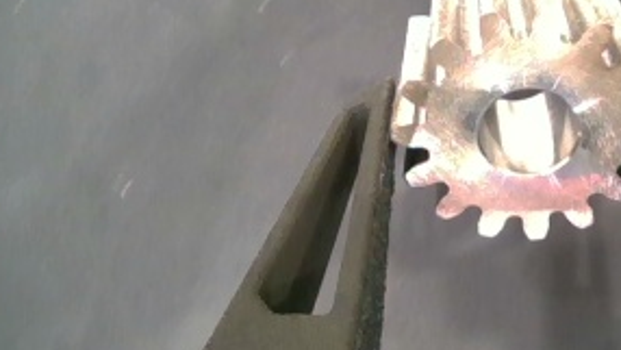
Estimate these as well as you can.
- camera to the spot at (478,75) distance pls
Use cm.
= 10.0
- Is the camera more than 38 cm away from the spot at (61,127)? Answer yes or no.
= No
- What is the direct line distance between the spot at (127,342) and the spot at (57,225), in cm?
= 4.9
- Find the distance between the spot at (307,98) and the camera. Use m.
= 0.197
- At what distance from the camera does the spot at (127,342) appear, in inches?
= 9.8
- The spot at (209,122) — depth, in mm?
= 203
